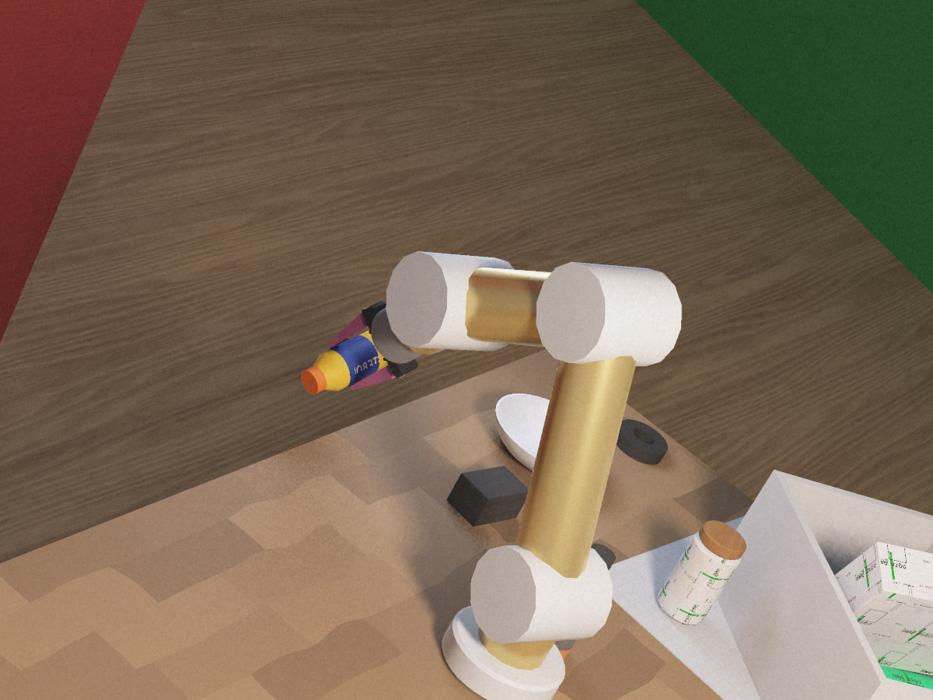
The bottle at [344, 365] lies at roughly 2.66 meters from the camera.
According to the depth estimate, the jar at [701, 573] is 2.67 meters from the camera.
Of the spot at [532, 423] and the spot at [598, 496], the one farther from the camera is the spot at [532, 423].
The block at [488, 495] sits 2.68 meters from the camera.
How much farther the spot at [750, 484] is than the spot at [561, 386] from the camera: 2.52 meters.
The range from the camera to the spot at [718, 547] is 2.66 meters.
